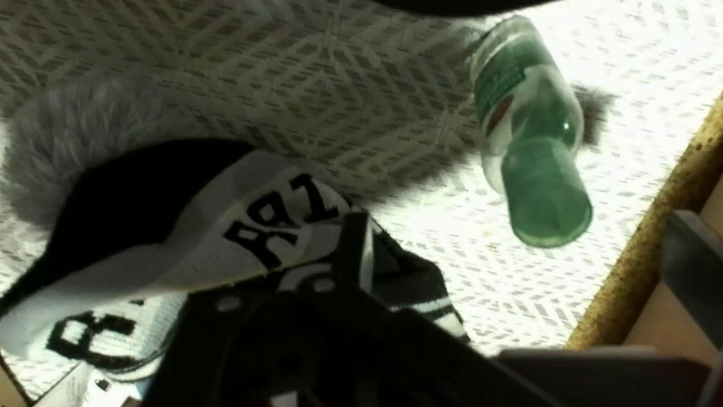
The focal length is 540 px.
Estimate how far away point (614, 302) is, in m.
0.33
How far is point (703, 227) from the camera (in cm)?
14.3
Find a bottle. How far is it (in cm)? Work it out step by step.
Pixel: (528, 108)
Edge pixels: (484, 138), (582, 125)
Apparent size = √((582 − 484)² + (138 − 125)²) = 99 px
True size ≈ 3.1 cm
Depth = focal length × true size ÷ apparent size = 540 × 3.1 ÷ 99 = 16.9 cm
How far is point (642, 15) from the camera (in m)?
0.23
